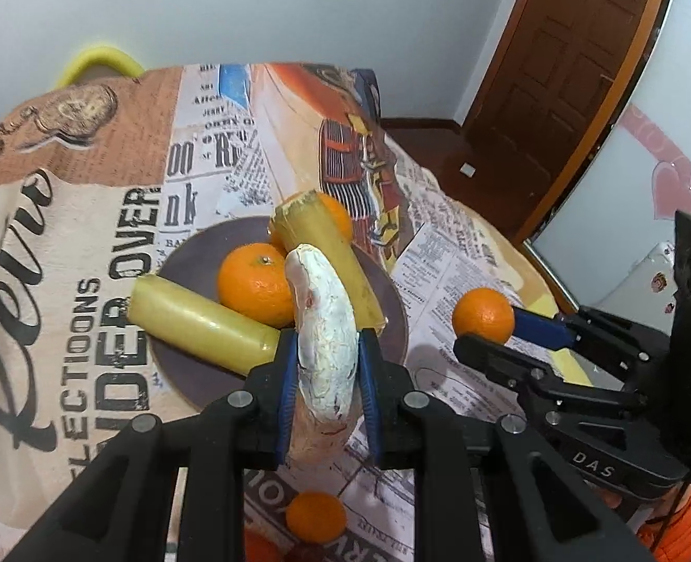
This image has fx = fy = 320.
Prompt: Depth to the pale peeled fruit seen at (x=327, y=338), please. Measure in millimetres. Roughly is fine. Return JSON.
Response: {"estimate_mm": 104}

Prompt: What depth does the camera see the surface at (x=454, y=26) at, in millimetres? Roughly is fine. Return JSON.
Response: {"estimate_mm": 1294}

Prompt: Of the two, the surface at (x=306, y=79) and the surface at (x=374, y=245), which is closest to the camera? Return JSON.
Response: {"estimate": "surface at (x=374, y=245)"}

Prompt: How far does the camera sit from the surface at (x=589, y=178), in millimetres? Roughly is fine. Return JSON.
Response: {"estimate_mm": 912}

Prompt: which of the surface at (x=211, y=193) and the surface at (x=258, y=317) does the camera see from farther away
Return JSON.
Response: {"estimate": "surface at (x=211, y=193)"}

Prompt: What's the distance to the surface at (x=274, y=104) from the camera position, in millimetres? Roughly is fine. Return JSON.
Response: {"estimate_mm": 387}

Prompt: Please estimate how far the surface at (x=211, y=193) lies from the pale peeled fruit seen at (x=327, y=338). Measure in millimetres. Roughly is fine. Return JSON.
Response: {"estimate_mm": 259}

